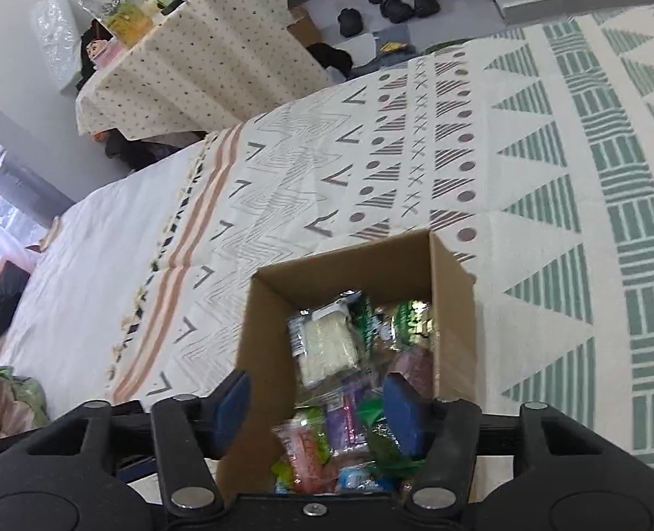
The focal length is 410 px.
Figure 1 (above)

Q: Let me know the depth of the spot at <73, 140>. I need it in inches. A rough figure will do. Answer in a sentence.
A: The estimated depth of the spot at <73, 140> from the camera is 55 in.
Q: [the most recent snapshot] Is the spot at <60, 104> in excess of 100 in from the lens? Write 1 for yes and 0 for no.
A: 0
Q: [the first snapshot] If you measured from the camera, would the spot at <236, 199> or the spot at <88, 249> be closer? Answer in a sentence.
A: Of the spot at <236, 199> and the spot at <88, 249>, the lower depth value goes to the spot at <236, 199>.
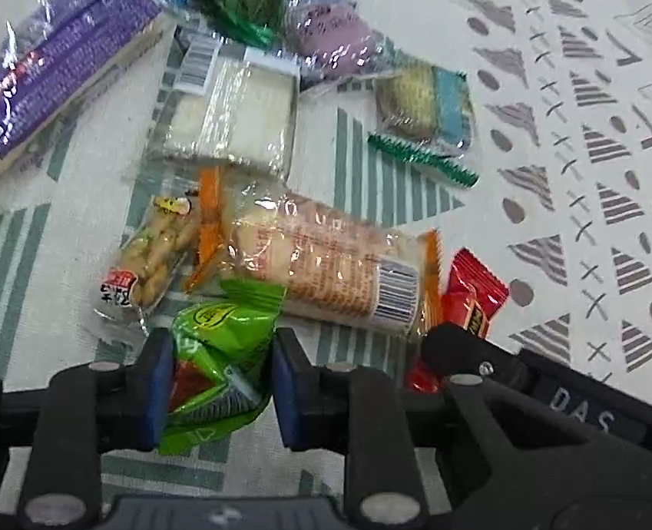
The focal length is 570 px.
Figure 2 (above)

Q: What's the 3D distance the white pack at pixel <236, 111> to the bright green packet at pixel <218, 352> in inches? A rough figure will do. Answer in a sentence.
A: Measured in 3D, the distance from the white pack at pixel <236, 111> to the bright green packet at pixel <218, 352> is 4 in.
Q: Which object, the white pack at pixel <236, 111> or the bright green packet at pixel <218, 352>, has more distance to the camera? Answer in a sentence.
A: Of the pair the white pack at pixel <236, 111> and the bright green packet at pixel <218, 352>, the one farther out is the white pack.
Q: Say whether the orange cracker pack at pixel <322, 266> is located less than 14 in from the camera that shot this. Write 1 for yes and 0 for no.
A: 1
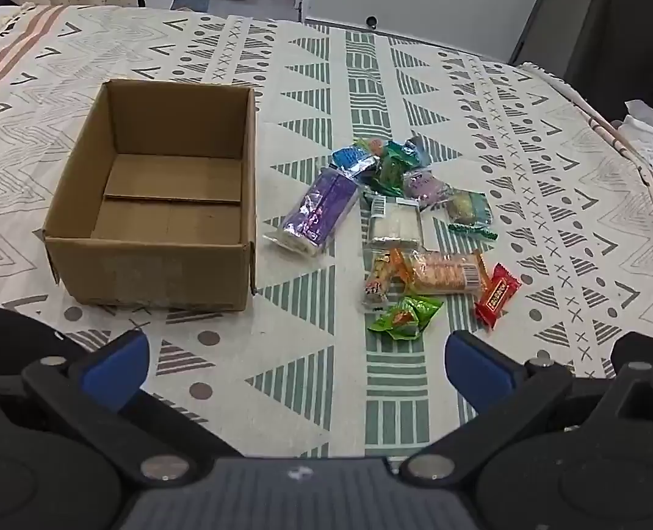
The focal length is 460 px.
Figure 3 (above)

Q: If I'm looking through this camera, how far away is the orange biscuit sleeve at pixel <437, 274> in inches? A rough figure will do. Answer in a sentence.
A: The photo places the orange biscuit sleeve at pixel <437, 274> at a depth of 16 in.
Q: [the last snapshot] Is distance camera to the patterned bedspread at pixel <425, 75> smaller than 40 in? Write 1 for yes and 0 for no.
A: 1
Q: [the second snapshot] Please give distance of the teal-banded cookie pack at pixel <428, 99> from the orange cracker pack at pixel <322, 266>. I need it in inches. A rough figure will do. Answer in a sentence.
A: The straight-line distance between the teal-banded cookie pack at pixel <428, 99> and the orange cracker pack at pixel <322, 266> is 5 in.
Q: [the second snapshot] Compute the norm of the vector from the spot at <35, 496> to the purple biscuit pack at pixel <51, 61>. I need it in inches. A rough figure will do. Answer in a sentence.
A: Measured point to point, the spot at <35, 496> and the purple biscuit pack at pixel <51, 61> are 7 in apart.
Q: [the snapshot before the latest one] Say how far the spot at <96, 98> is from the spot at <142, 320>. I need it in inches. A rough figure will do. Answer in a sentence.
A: The estimated distance from the spot at <142, 320> to the spot at <96, 98> is 4 in.
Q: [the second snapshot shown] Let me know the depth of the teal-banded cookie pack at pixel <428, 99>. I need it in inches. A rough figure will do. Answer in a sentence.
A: The teal-banded cookie pack at pixel <428, 99> sits 11 in from the camera.
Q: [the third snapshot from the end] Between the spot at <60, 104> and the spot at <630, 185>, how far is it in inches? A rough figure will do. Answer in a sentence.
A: A straight line from the spot at <630, 185> to the spot at <60, 104> would be 72 in long.
